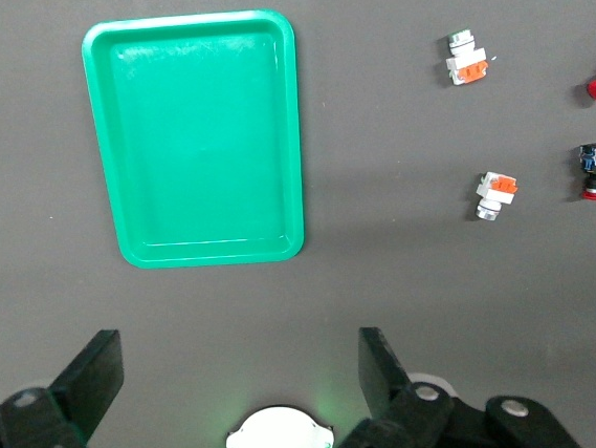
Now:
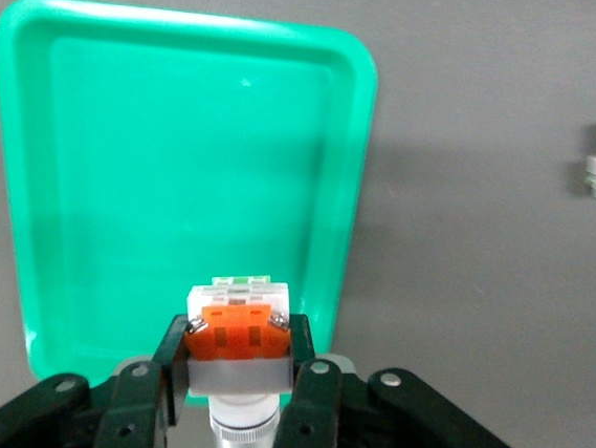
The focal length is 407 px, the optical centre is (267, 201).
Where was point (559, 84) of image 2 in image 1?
[411, 17]
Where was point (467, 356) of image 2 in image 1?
[403, 211]
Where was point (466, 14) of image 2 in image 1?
out of view
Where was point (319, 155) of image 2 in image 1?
[274, 88]
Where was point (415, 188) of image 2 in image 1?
[338, 98]
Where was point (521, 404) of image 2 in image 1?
[450, 243]
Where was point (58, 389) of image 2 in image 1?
on the gripper
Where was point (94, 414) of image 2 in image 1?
on the gripper
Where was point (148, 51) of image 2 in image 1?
[164, 43]
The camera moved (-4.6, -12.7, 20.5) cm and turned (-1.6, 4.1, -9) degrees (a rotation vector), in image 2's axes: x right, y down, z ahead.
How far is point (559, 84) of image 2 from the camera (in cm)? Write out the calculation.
Same point in image 1: (411, 17)
Lens distortion: small
With the camera's turn undone = (411, 17) rotated by (1.6, -4.1, 9) degrees = (408, 30)
Parallax in x = 408 - 559 = -151 px
Pixels from centre = 408 - 267 = 141 px
Depth = (focal length * move right - pixels from centre * move ahead) / parallax = (407 * (-4.6) - 141 * 20.5) / (-151) = (-1872.2 - 2890.5) / (-151) = -4762.7 / (-151) = 31.5 cm
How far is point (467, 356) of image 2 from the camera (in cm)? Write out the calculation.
Same point in image 1: (403, 211)
Lens distortion: small
With the camera's turn undone = (403, 211) rotated by (1.6, -4.1, 9) degrees = (369, 218)
Parallax in y = 218 - 356 = -138 px
Pixels from centre = 218 - 201 = 17 px
Depth = (focal length * move down - pixels from centre * move ahead) / parallax = (407 * (-12.7) - 17 * 20.5) / (-138) = (-5168.9 - 348.5) / (-138) = -5517.4 / (-138) = 40.0 cm
